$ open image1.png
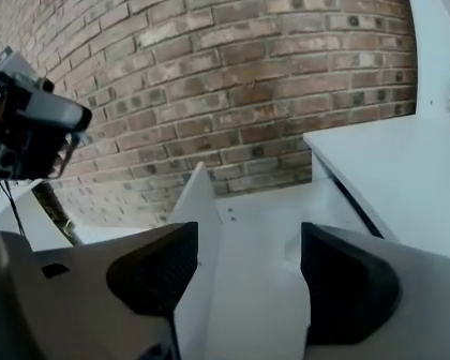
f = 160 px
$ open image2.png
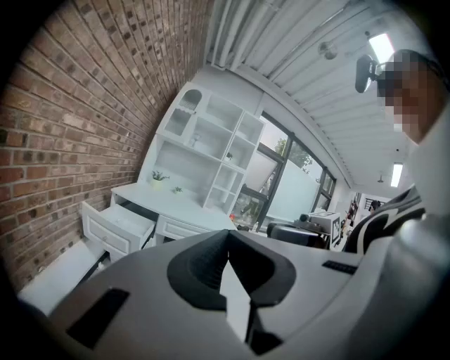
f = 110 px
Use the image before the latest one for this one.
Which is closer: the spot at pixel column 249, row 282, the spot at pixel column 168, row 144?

spot at pixel column 249, row 282

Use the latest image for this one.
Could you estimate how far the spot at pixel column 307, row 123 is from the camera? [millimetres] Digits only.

1651

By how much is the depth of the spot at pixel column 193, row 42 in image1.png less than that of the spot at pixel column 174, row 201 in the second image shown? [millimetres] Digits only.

559

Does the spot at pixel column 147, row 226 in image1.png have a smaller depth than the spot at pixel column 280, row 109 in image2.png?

yes

